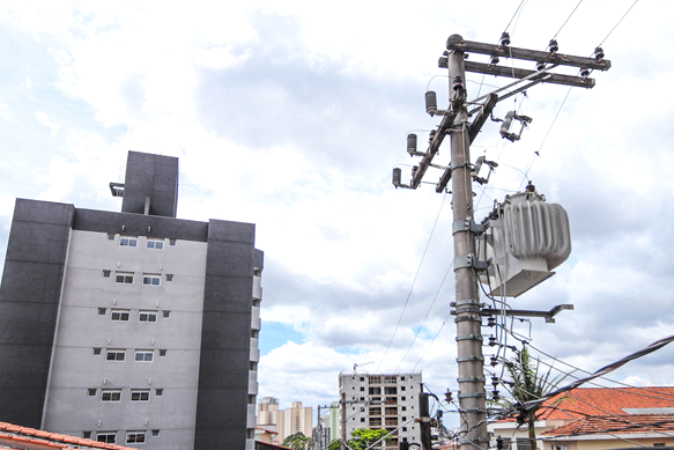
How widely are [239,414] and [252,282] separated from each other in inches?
383

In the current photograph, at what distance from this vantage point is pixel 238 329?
38868 millimetres

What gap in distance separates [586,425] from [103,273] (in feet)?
103

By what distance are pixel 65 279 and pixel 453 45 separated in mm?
35801

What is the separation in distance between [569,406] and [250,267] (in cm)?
2366

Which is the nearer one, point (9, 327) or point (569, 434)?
point (569, 434)

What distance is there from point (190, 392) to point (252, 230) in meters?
12.3

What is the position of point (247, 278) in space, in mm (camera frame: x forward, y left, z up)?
(40369, 6219, -3951)

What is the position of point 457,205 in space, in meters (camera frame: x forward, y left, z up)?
(7.42, -1.65, 0.25)

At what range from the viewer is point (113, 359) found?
3672 cm

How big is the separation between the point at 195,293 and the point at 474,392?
34996 mm

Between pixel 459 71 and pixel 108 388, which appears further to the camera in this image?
pixel 108 388

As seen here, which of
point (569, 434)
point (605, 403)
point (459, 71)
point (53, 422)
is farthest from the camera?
point (53, 422)

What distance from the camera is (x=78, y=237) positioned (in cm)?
3907

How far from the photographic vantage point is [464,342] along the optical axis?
22.1 ft

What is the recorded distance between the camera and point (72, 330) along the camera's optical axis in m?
36.8

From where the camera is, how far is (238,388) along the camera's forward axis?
122 ft

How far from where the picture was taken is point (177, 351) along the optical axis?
37.7 metres

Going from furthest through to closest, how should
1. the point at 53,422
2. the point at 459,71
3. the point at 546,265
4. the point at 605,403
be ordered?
the point at 53,422
the point at 605,403
the point at 459,71
the point at 546,265

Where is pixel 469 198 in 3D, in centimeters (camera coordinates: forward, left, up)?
(743, -183, 35)

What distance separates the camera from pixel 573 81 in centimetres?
834

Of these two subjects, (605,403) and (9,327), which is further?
(9,327)

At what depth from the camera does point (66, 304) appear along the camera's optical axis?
37.4m
